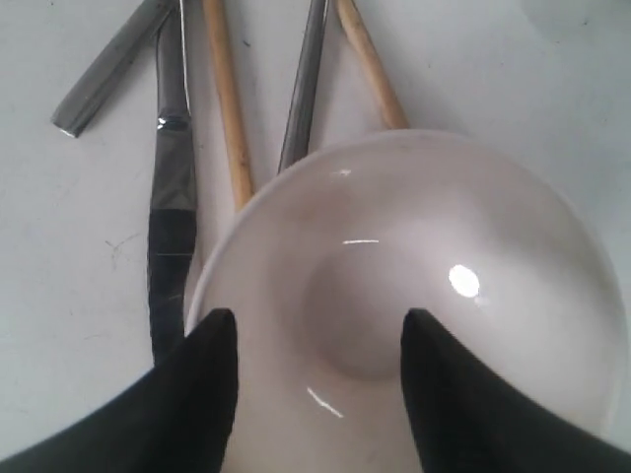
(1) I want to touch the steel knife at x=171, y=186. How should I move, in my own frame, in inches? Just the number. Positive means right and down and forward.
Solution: -1.9, -1.0, 1.9
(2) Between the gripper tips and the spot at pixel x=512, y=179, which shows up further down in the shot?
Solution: the gripper tips
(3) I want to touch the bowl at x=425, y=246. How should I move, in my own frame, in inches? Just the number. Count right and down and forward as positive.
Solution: 1.4, -0.1, 2.0
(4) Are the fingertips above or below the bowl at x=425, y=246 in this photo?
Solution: below
